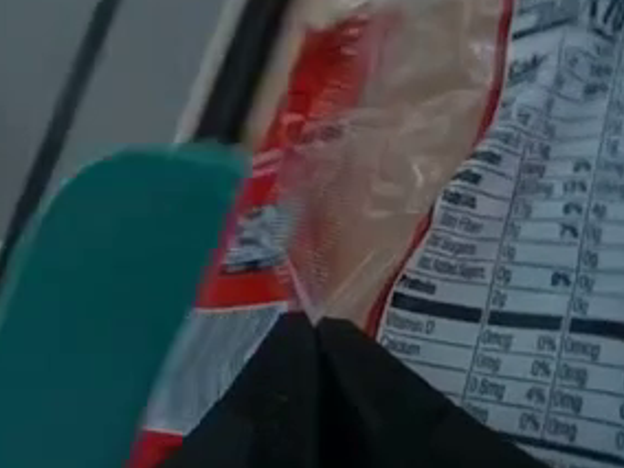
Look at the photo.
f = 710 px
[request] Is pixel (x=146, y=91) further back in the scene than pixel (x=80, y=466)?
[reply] yes
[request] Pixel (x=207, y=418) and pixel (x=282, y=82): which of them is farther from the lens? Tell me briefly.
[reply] Probably pixel (x=282, y=82).
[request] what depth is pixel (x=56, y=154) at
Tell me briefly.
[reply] The camera is 1516 mm from pixel (x=56, y=154).
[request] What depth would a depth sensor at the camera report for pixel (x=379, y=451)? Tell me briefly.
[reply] Roughly 68 mm from the viewpoint.
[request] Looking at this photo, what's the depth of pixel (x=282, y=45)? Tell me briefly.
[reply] That's 373 mm.
